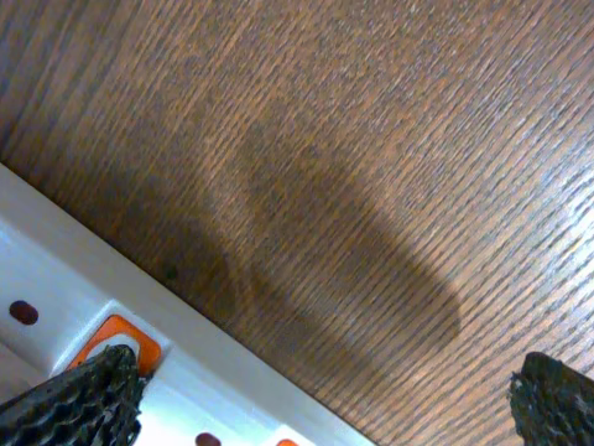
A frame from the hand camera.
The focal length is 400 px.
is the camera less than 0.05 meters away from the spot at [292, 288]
no
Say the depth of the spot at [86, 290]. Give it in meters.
I'd say 0.102 meters.
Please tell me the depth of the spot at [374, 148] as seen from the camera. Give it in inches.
It's about 4.0 inches away.
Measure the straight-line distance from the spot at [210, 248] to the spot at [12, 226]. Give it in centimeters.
Roughly 4.7 centimeters in a straight line.
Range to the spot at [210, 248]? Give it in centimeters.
It's about 11.6 centimeters away.
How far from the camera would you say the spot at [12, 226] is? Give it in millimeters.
Looks like 102 millimeters.
